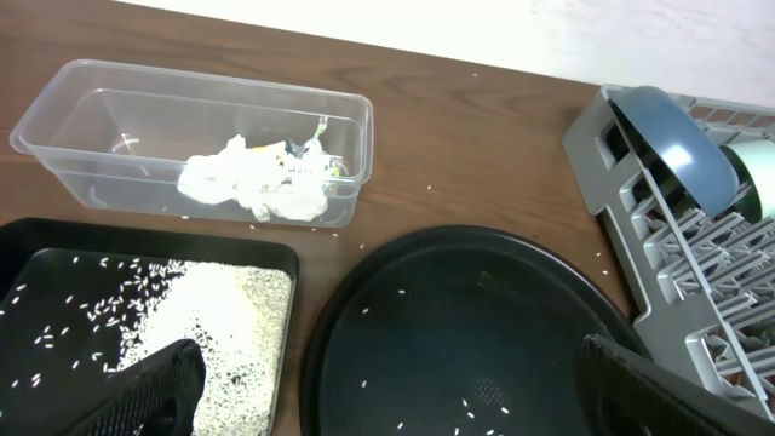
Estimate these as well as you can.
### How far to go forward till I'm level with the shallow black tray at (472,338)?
0.239 meters

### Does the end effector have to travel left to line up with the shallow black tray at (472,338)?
no

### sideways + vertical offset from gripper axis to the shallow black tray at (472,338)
0.084 meters to the right and 0.217 meters down

